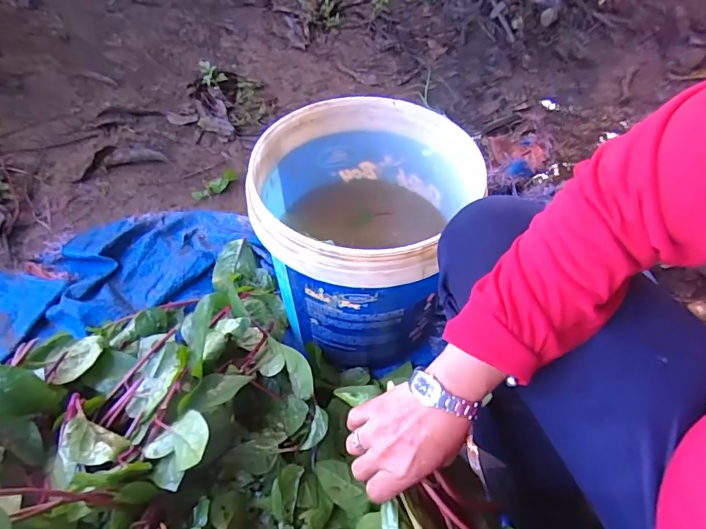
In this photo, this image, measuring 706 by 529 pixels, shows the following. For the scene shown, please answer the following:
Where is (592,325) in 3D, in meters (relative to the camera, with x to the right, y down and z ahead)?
(0.198, 0.051, 0.381)

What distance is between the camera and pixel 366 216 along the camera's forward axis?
2.508 feet

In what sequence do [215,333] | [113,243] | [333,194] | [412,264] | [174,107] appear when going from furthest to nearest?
[174,107] → [113,243] → [333,194] → [215,333] → [412,264]

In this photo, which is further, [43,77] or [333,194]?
[43,77]

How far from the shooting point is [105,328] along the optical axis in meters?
0.760

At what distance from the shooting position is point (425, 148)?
2.280 feet

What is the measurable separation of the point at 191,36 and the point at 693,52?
1438mm

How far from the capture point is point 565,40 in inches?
52.97

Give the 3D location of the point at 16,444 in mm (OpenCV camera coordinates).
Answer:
(-389, 209, 551)

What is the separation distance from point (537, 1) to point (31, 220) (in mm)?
1457

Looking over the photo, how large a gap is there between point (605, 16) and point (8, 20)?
5.778 ft

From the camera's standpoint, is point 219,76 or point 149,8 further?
point 149,8

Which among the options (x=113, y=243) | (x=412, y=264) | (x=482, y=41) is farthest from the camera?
(x=482, y=41)

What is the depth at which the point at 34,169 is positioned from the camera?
1028mm

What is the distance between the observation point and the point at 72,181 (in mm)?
1020

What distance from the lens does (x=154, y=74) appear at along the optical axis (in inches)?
49.85

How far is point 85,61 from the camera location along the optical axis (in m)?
1.282

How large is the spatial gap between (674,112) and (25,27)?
65.05 inches

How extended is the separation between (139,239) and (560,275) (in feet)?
2.585

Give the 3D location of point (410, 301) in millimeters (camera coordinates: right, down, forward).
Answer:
(76, 49, 610)

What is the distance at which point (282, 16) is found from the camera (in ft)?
4.723

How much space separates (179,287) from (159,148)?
0.416 m

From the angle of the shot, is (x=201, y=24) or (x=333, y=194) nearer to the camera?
(x=333, y=194)
